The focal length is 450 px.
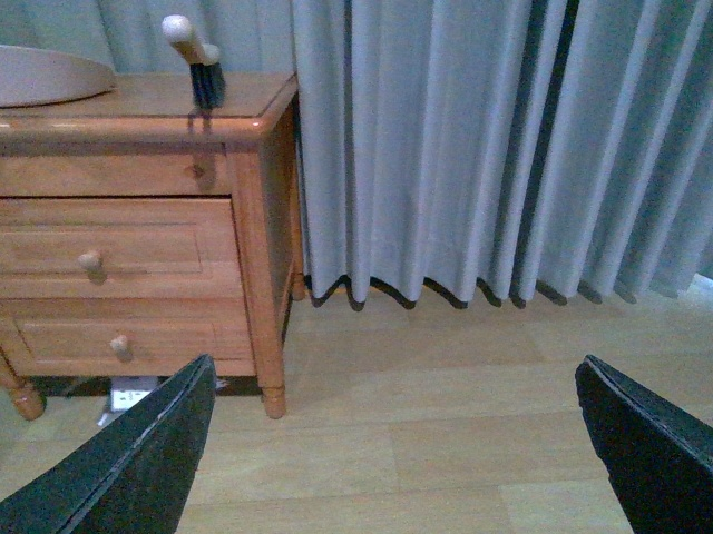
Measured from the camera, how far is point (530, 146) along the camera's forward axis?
0.84 m

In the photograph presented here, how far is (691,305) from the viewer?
1078mm

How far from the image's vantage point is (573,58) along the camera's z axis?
74.2 cm

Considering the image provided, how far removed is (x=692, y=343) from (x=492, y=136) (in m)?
0.65

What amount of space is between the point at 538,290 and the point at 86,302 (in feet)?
3.29

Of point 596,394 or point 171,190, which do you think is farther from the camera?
point 171,190

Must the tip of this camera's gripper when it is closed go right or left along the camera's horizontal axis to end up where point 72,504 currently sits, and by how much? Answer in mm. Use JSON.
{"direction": "left", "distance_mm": 47}

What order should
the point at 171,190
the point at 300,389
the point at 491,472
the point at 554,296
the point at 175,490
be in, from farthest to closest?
the point at 554,296 > the point at 300,389 > the point at 491,472 > the point at 171,190 > the point at 175,490

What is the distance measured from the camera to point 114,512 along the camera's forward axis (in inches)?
2.61

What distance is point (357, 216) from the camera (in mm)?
893

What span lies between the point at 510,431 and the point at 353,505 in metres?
0.30

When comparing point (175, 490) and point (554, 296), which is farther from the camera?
point (554, 296)

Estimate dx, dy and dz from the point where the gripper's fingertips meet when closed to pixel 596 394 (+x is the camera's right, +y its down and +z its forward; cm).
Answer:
(4.3, 0.3, -0.8)

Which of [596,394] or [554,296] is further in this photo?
[554,296]

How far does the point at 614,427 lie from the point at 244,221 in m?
0.52

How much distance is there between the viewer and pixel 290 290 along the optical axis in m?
0.92

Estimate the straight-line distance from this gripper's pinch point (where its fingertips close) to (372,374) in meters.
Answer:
0.82

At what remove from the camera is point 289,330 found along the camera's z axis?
3.369ft

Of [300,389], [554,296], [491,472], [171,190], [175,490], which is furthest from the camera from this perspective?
[554,296]

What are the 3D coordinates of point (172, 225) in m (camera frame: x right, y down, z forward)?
(-0.237, -0.060, 0.567)

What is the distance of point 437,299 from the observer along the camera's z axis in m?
1.12

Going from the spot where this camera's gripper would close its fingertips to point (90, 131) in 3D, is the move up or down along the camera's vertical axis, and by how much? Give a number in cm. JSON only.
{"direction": "up", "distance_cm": 18.1}

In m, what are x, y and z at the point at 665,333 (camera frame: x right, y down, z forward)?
(0.696, 0.138, 0.990)

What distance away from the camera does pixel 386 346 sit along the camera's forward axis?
3.198 feet

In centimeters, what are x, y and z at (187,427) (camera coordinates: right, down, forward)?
(-3.3, 3.0, 8.6)

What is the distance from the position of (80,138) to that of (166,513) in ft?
1.77

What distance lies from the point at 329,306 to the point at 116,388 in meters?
0.51
